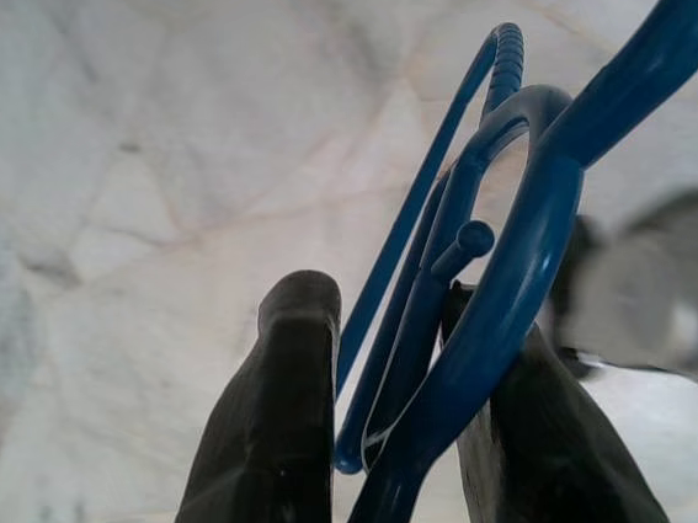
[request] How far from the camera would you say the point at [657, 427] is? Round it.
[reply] 58 cm
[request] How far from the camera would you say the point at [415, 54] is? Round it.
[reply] 60 cm
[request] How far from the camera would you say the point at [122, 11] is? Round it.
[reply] 75 cm
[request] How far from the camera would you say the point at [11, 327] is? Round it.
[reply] 84 cm
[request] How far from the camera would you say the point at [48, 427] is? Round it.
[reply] 85 cm
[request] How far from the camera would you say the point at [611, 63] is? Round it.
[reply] 6 cm
